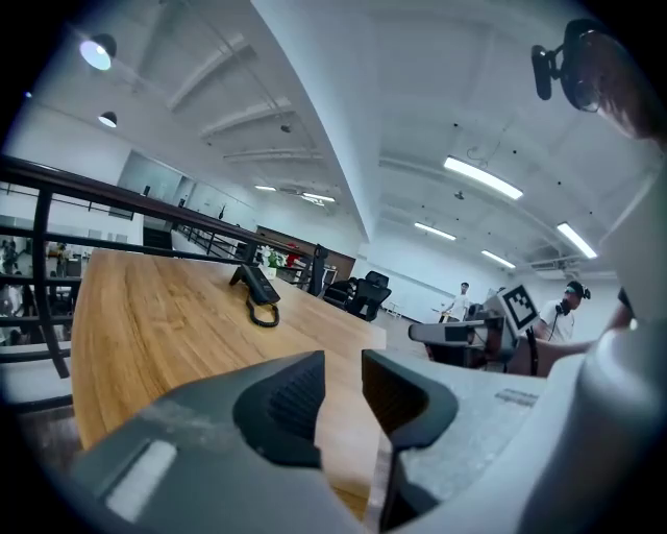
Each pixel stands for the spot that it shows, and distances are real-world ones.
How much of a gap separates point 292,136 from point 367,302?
4154mm

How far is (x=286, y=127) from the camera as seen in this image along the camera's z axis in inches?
82.22

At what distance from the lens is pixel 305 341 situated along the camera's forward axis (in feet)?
1.457

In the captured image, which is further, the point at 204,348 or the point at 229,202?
the point at 229,202

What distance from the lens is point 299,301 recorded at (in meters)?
0.768

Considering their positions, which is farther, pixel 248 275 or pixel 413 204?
pixel 413 204

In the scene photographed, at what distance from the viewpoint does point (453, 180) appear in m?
2.596

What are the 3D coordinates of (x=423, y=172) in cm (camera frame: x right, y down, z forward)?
(184.2, -205.9, 277.2)

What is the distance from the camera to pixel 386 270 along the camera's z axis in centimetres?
523.7

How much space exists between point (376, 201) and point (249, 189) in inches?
207.63

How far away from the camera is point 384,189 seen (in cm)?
408.0

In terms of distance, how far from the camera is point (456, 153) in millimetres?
2051

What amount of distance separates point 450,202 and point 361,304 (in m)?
3.588

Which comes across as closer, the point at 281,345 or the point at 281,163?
the point at 281,345

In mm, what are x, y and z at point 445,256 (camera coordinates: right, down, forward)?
(3777, -480, 4816)

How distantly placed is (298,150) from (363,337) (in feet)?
15.474

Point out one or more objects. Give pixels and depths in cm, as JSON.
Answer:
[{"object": "telephone", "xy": [255, 285], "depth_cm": 57.7}]

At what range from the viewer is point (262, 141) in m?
3.518
